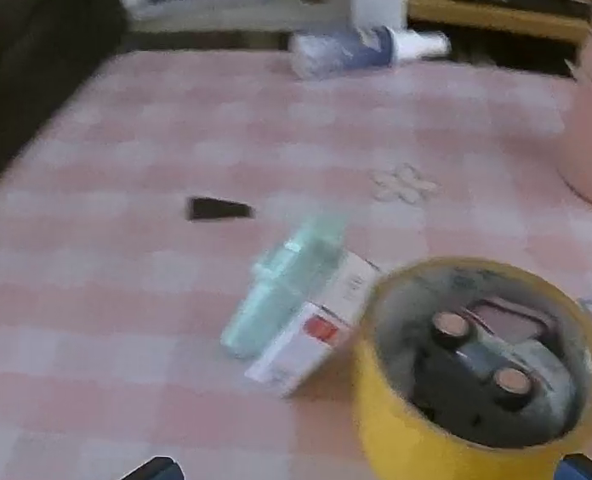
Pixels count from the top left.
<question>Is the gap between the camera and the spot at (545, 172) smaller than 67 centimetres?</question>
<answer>yep</answer>
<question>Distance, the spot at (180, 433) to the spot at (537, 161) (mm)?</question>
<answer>262 millimetres</answer>
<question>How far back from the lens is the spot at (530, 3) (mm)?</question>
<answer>472 millimetres</answer>
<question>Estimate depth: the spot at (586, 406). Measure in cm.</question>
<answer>17.4 centimetres</answer>
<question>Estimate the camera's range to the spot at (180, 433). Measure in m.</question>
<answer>0.220 metres</answer>
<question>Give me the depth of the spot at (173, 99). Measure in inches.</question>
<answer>17.0 inches</answer>
